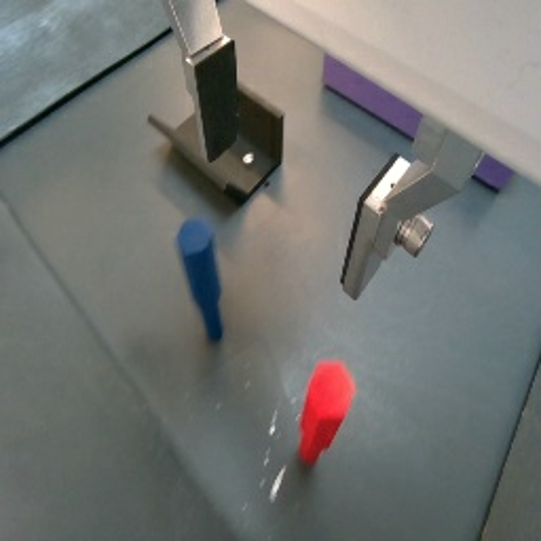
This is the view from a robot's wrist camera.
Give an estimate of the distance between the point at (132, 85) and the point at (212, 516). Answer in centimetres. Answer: 40.8
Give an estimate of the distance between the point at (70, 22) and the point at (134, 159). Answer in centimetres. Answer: 18.8
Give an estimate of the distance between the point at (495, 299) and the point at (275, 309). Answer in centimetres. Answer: 19.8
